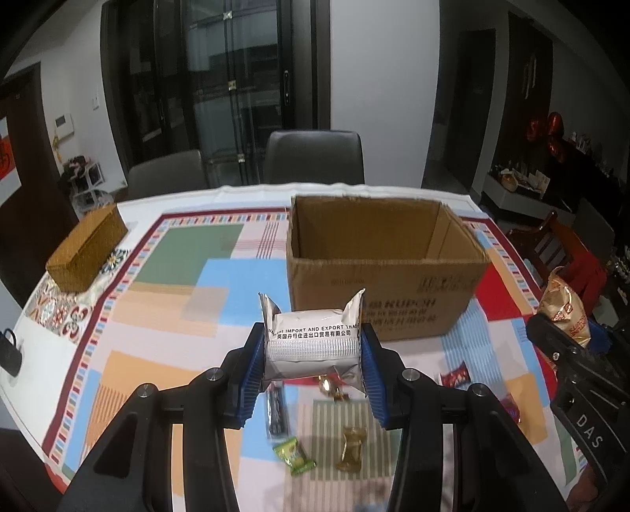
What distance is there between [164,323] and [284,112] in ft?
4.402

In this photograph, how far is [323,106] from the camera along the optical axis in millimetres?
1114

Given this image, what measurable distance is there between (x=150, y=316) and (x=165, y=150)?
165.9 centimetres

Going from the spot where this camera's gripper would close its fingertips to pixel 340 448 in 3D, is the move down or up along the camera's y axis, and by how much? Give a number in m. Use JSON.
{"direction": "down", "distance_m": 0.177}

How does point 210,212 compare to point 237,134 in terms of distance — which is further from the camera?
point 237,134

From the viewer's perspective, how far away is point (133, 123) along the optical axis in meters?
1.262

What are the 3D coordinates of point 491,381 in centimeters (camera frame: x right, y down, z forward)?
(27.1, 17.1, 26.1)

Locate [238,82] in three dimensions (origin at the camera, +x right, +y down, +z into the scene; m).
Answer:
(-0.442, -1.113, 1.093)

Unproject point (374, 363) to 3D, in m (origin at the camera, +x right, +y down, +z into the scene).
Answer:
(0.022, 0.034, 0.080)

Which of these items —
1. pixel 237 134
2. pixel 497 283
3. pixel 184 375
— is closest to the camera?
pixel 184 375

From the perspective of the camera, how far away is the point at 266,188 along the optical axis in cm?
69.0

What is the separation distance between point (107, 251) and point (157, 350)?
0.391 metres

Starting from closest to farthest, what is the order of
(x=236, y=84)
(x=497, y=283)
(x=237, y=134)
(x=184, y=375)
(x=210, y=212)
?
(x=184, y=375) → (x=497, y=283) → (x=210, y=212) → (x=236, y=84) → (x=237, y=134)

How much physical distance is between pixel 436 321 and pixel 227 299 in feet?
1.071

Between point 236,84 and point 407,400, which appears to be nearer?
point 407,400

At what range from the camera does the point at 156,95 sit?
1104 millimetres

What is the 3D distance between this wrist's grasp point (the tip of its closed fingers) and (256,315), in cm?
25.5

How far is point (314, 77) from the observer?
1.029 meters

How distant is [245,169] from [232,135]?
0.268 metres

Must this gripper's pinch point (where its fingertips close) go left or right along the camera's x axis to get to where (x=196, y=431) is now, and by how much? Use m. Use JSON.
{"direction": "left", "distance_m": 0.030}

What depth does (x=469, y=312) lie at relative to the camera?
1.161ft

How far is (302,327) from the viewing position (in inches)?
4.12

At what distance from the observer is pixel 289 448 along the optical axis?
21.7cm

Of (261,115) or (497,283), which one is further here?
(261,115)

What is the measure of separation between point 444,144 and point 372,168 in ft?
8.040

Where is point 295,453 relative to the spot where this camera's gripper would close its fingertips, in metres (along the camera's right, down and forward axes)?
(-0.018, 0.172, 0.082)

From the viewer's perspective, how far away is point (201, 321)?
357 mm
